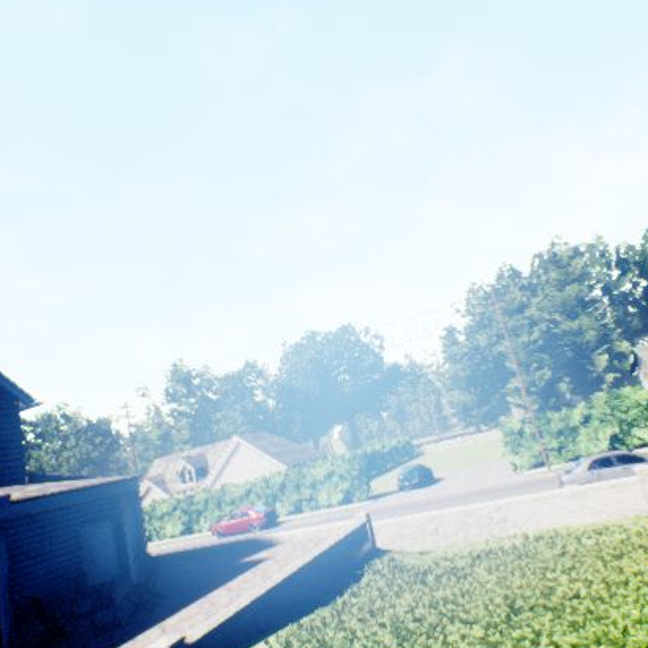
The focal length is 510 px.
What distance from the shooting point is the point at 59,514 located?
18.1m

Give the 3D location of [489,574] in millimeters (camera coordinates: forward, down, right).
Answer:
(11572, 5825, 3830)

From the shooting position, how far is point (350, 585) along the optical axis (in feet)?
43.7

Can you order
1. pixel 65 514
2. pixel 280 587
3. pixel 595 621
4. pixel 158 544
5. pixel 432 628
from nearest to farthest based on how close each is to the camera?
1. pixel 595 621
2. pixel 432 628
3. pixel 280 587
4. pixel 65 514
5. pixel 158 544

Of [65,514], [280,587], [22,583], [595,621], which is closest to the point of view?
[595,621]

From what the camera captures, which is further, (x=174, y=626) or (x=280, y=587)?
(x=280, y=587)

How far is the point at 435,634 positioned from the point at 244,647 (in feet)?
13.3

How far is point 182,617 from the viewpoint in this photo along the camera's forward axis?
37.8 ft

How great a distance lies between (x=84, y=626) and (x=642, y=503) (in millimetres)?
16976

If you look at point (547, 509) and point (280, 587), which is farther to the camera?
point (547, 509)

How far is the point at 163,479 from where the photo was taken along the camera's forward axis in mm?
57438

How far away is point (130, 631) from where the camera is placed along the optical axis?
11375 mm

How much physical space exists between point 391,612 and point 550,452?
1020 inches

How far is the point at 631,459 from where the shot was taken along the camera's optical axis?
19420mm

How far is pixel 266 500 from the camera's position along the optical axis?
39.1 m

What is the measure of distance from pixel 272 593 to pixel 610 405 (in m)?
27.7

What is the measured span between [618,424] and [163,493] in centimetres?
4480

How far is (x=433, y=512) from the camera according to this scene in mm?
18862

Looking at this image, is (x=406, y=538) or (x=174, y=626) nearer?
(x=174, y=626)

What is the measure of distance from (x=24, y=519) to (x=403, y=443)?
6436 cm

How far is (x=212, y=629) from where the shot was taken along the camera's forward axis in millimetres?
9257

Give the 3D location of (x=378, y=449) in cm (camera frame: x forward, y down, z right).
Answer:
(6512, 1641, 710)

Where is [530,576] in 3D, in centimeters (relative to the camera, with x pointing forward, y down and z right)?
(1044, 529, 431)
